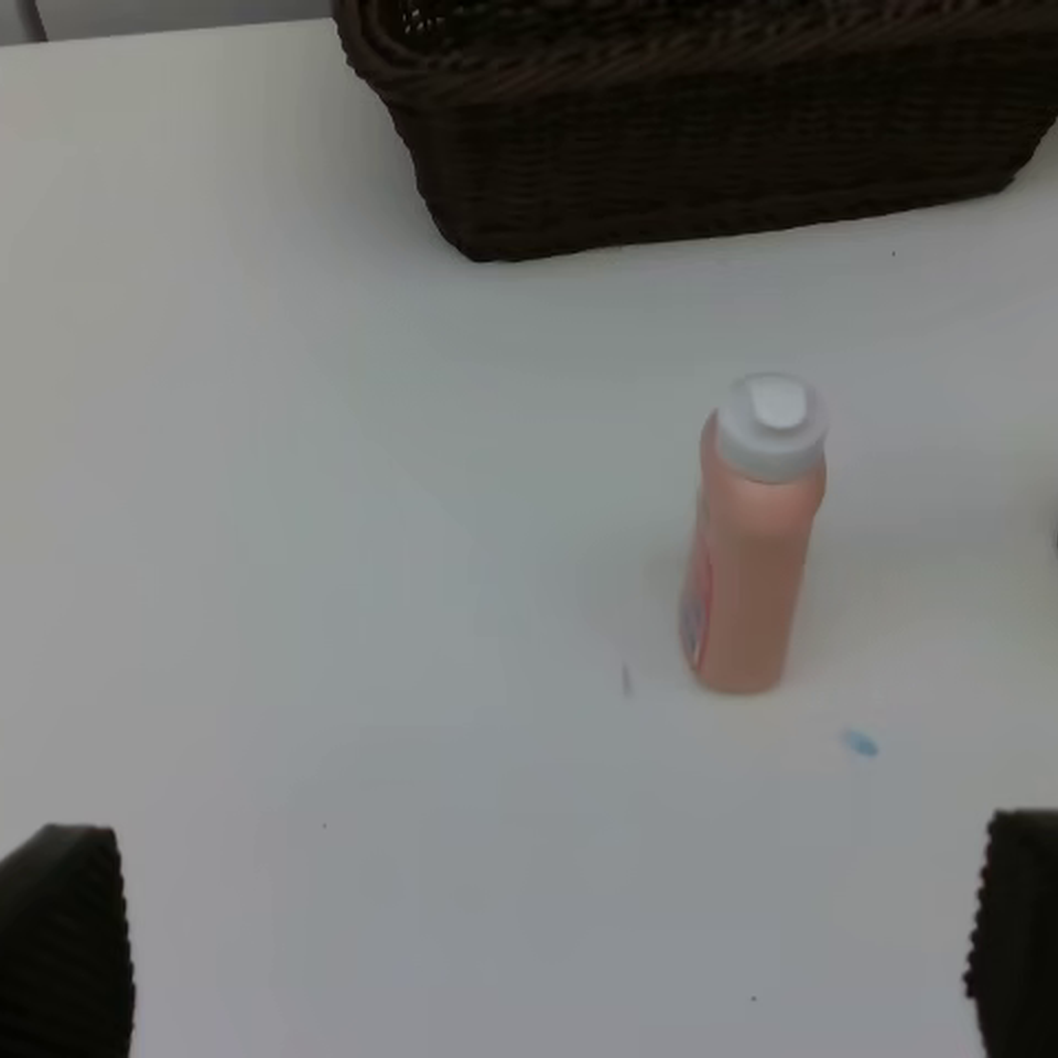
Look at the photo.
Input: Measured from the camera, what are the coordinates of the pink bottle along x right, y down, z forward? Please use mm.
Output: [64, -23, 342]
